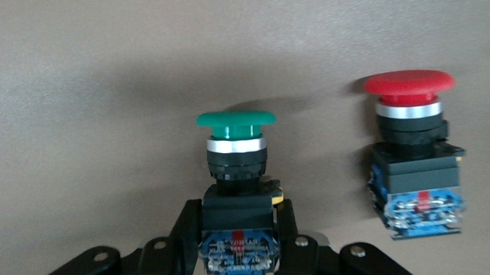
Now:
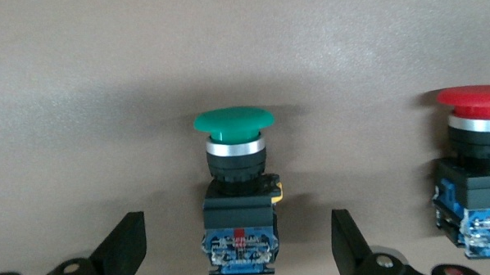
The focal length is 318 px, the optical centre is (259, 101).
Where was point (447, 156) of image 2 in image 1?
[379, 142]
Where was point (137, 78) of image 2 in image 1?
[70, 78]
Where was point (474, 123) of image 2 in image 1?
[396, 110]
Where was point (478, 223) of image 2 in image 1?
[402, 206]
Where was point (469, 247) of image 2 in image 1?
[394, 229]
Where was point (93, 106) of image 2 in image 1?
[29, 108]
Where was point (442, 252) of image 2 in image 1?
[376, 233]
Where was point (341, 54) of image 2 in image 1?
[271, 45]
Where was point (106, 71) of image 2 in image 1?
[38, 72]
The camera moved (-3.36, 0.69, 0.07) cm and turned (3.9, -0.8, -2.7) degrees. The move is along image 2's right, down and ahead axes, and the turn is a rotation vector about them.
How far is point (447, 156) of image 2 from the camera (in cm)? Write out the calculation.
Same point in image 1: (379, 142)
Lens distortion: small
Without the rotation = (379, 142) rotated by (-3.9, 0.8, 2.7) degrees = (383, 170)
Disparity in x = 383 - 447 = -64 px
Pixels from centre = 383 - 259 = 124 px
Depth = (focal length * move right - pixels from centre * move ahead) / disparity = (318 * (-3.36) - 124 * 0.07) / (-64) = (-1068.48 - 8.68) / (-64) = -1077.16 / (-64) = 16.8 cm
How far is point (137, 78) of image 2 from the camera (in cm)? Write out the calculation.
Same point in image 1: (70, 78)
Lens distortion: small
Without the rotation = (70, 78) rotated by (-3.9, 0.8, 2.7) degrees = (77, 91)
Disparity in x = 77 - 137 = -60 px
Pixels from centre = 77 - 259 = -182 px
Depth = (focal length * move right - pixels from centre * move ahead) / disparity = (318 * (-3.36) - (-182) * 0.07) / (-60) = (-1068.48 - (-12.74)) / (-60) = -1055.74 / (-60) = 17.6 cm
